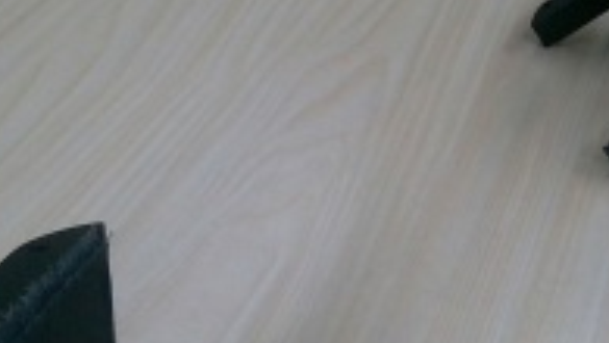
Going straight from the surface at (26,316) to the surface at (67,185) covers 0.218 m.
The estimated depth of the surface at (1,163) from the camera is 0.285 m.
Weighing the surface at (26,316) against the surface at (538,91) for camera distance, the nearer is the surface at (26,316).
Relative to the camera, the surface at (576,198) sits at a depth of 0.299 m.
